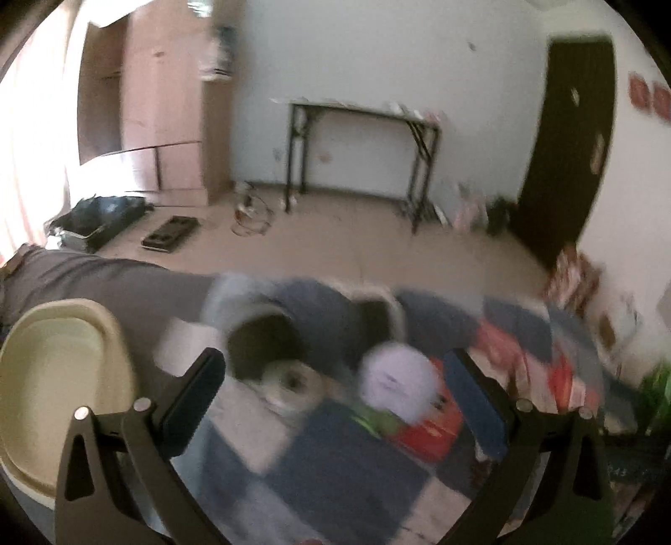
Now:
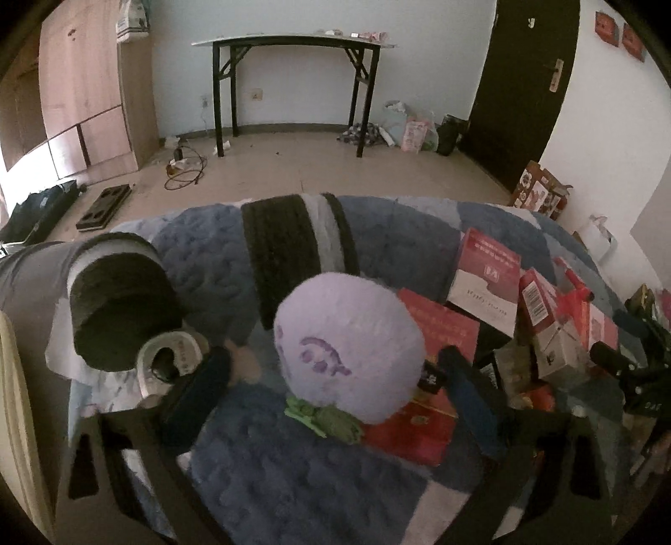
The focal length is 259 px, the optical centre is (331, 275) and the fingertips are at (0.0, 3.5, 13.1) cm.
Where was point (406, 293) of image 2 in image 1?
[436, 361]
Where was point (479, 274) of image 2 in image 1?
[486, 354]
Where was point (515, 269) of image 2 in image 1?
[515, 352]
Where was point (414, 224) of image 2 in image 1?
[449, 316]
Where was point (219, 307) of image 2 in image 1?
[319, 351]
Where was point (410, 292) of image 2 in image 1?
[438, 360]
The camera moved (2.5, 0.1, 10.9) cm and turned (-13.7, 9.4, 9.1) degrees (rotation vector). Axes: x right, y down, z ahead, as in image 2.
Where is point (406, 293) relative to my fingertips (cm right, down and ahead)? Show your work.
Same point in image 1: (436, 361)
Lens distortion: too large to triangulate
Estimated depth ≈ 15.7 cm
Right of the camera ≈ 4.7 cm
Down from the camera ≈ 1.1 cm
From the fingertips = (right, down, depth) - fingertips = (4.7, 1.1, 15.7) - (0.0, 3.5, 13.1) = (4.7, -2.4, 2.6) cm
Between the fingers? no
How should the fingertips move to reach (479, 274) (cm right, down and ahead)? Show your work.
Same point in image 1: (486, 354)
Lens distortion: too large to triangulate
Estimated depth ≈ 17.7 cm
Right of the camera ≈ 11.4 cm
Down from the camera ≈ -0.1 cm
From the fingertips = (right, down, depth) - fingertips = (11.4, -0.1, 17.7) - (0.0, 3.5, 13.1) = (11.4, -3.6, 4.6) cm
Between the fingers? no
